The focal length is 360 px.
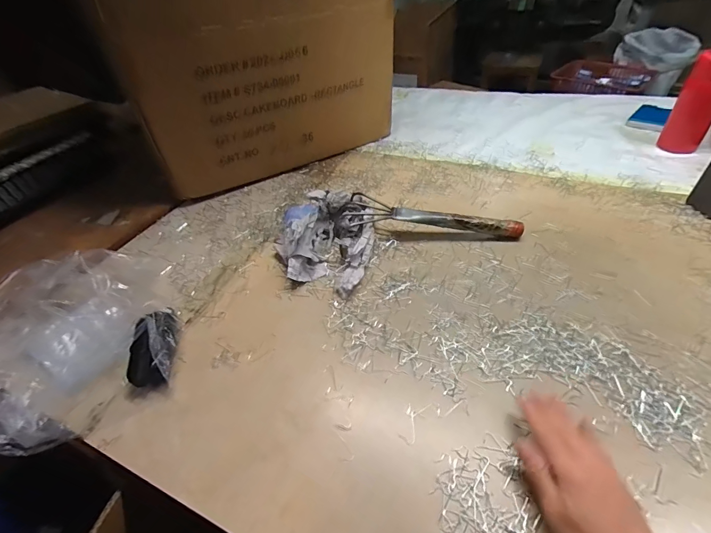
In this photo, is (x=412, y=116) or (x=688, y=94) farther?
(x=412, y=116)

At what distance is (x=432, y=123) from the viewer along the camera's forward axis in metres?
0.92

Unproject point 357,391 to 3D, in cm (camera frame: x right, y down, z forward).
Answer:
(0.3, 14.5, 41.5)

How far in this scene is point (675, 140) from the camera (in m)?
0.72

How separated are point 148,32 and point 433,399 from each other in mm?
697

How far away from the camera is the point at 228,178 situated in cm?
74.4

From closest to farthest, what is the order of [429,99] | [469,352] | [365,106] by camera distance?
1. [469,352]
2. [365,106]
3. [429,99]

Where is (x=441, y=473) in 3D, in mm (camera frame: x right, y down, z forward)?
(83, 200, 345)

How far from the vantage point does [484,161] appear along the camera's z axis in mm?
764

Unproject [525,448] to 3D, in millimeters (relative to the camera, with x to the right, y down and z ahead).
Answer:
(158, 170, 333)

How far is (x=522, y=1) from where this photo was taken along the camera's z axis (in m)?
1.94

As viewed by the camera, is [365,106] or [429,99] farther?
[429,99]

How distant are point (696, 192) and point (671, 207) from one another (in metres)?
0.04

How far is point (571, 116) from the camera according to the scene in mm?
867

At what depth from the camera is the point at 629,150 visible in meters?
0.74

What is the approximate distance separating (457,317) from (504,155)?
460mm

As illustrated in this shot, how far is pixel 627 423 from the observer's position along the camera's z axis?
363mm

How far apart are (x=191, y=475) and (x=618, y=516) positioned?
376 mm

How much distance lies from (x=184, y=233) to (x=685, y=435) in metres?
0.74

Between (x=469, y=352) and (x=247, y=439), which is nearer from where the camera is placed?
(x=247, y=439)

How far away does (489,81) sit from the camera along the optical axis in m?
1.88

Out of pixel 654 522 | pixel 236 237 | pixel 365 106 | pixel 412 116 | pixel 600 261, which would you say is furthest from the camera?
pixel 412 116

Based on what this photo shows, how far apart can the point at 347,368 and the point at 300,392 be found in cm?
6.3
